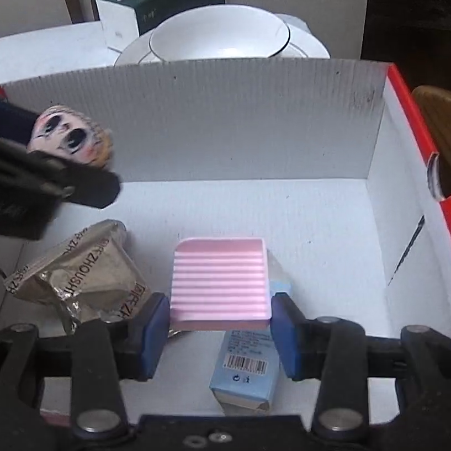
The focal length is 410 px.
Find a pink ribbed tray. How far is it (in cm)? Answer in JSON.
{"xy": [219, 276], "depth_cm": 16.0}
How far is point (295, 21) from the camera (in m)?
0.52
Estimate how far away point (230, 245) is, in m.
0.17
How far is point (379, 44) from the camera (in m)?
1.94
